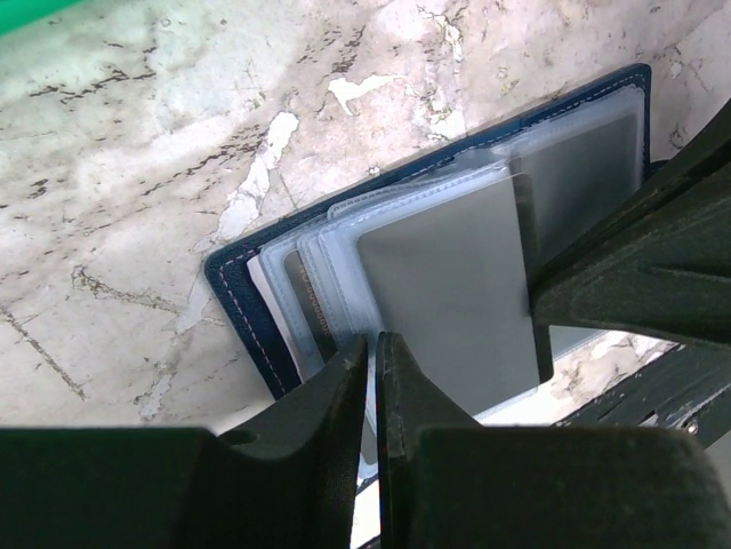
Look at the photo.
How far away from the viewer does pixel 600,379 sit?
24 cm from the camera.
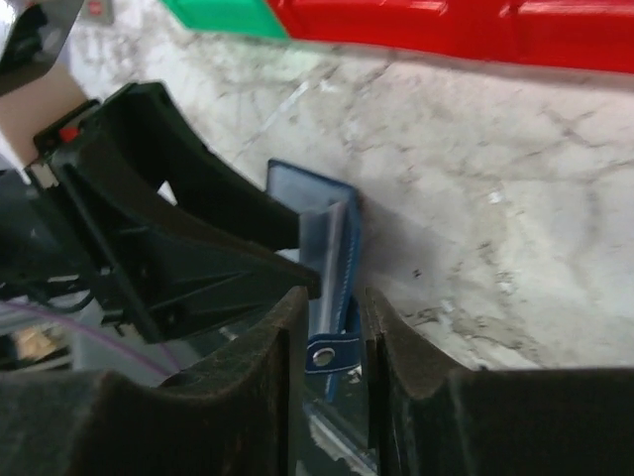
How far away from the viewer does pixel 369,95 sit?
25 cm from the camera.
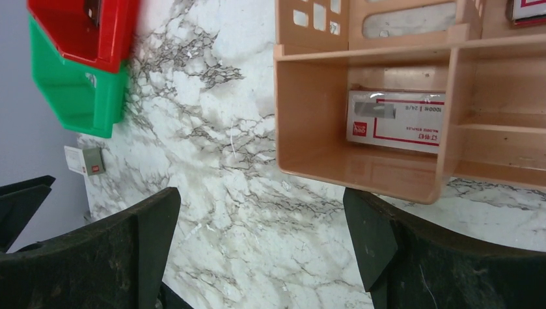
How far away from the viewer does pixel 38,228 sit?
68 cm from the camera.
